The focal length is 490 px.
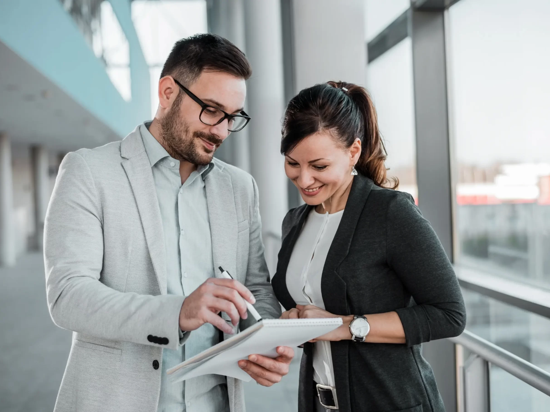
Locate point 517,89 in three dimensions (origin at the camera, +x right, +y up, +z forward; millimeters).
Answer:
(1113, 534, 2245)

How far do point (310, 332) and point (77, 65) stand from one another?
26.6ft

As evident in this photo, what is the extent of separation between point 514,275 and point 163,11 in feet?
68.7

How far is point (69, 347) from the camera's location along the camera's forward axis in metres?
5.18

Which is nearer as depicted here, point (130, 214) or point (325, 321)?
point (325, 321)

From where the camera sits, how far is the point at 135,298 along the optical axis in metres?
1.21

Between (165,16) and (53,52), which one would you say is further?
(165,16)

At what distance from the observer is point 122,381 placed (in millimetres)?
1359

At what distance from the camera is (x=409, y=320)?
4.51 ft

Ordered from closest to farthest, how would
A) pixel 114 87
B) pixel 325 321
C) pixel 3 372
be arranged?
pixel 325 321 → pixel 3 372 → pixel 114 87

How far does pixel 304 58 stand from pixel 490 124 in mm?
1479

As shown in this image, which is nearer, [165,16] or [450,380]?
[450,380]

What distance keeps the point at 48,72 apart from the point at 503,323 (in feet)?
19.6

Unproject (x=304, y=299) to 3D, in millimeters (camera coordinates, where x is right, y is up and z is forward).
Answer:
(97, -307, 1606)

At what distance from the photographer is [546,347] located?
88.9 inches

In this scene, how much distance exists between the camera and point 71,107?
882 cm

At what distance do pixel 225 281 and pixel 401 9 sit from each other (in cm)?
274

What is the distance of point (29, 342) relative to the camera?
18.1 ft

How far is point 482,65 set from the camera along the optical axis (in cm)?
251

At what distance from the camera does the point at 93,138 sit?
51.6ft

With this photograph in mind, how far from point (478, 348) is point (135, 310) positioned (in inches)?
44.2

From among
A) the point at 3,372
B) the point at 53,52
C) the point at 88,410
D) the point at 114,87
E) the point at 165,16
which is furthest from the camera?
the point at 165,16

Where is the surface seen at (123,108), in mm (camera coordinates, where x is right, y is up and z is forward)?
(-4716, 3027, 15167)
